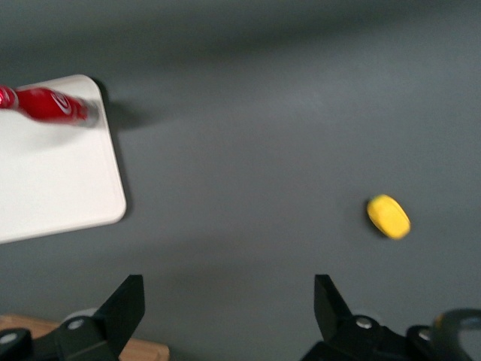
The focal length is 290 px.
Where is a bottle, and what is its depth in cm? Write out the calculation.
Location: (46, 105)
Edges: (47, 121), (50, 88)
Span in pixels = √((50 - 47)² + (121 - 88)²) = 33 px
Real span ≈ 4.7 cm
Distance = focal length · real span / span in pixels = 290 · 4.7 / 33 = 41.3 cm
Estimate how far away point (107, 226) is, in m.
0.54
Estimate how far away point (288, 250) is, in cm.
53.3
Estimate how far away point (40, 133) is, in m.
0.52
